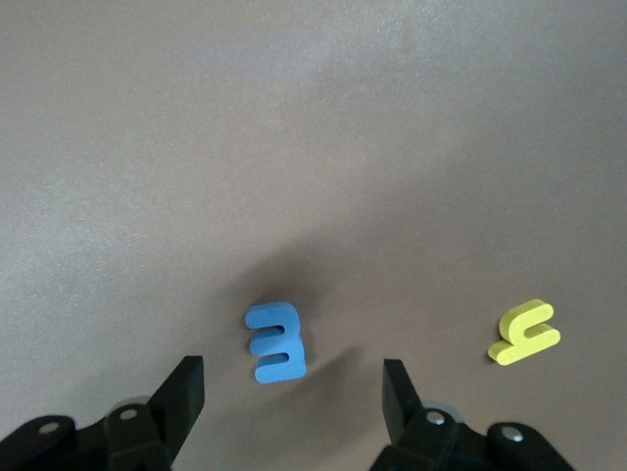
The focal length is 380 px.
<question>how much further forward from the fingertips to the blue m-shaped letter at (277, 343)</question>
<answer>0.011 m</answer>
